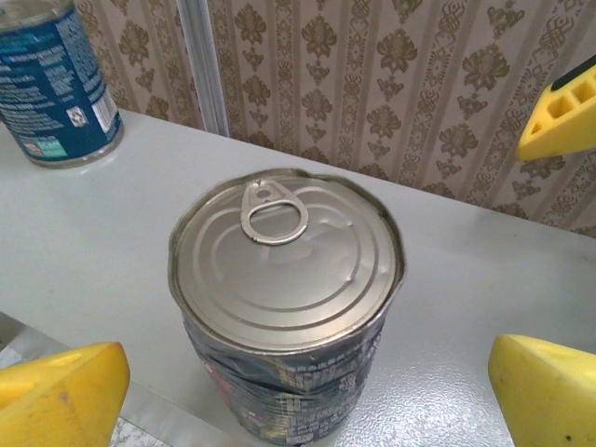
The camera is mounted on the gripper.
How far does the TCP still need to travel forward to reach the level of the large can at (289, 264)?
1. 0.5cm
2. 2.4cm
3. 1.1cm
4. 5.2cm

2.

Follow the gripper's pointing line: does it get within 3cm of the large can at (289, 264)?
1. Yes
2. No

1.

